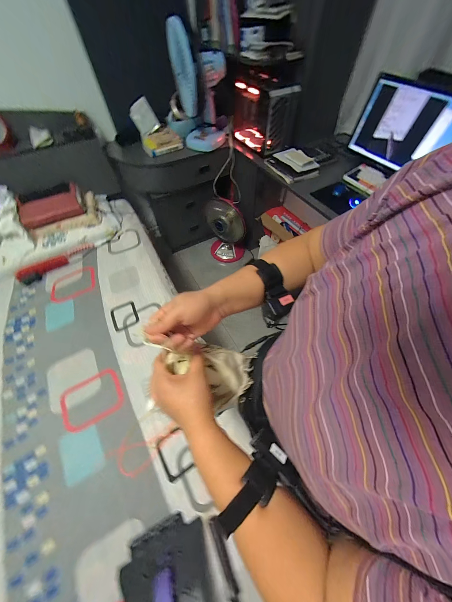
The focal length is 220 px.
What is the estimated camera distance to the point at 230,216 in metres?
1.69

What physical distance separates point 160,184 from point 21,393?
1.42 meters

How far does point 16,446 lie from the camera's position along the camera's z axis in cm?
74.6

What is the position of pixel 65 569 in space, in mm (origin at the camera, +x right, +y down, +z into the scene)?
(-429, 719, 579)

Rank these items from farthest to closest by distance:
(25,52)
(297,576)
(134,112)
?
1. (134,112)
2. (25,52)
3. (297,576)

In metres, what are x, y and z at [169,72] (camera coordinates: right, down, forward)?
(-0.319, -1.304, 1.232)

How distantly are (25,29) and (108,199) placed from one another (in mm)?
757

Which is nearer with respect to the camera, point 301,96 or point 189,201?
point 301,96

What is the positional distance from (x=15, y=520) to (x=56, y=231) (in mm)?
1271

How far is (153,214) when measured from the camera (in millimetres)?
2168

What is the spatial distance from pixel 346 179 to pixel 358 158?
16.3 cm

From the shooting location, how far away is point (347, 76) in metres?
1.52

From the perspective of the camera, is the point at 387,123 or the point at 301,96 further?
the point at 301,96

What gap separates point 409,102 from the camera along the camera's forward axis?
2.899ft

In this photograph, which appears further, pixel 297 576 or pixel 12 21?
pixel 12 21

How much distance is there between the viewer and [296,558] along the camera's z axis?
0.21 metres

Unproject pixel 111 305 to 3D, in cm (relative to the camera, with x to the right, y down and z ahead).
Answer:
(-55.2, 2.2, 104.7)

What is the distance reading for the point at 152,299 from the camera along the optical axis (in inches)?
41.42

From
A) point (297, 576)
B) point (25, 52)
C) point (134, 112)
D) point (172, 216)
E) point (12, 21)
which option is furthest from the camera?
point (172, 216)

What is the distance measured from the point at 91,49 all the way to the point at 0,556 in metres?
2.06

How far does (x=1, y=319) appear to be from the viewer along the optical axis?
3.314 ft

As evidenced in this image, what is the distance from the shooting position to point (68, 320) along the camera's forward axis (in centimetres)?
102.6

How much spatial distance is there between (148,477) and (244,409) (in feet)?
1.68
